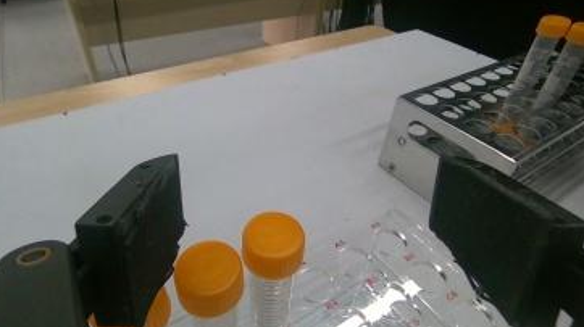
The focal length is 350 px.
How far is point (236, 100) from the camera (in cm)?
42.0
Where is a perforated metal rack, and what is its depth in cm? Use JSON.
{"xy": [452, 118], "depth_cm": 26.3}
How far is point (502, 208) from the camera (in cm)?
7.3
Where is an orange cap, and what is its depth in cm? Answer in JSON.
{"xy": [207, 271], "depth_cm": 10.3}
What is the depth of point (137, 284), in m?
0.073
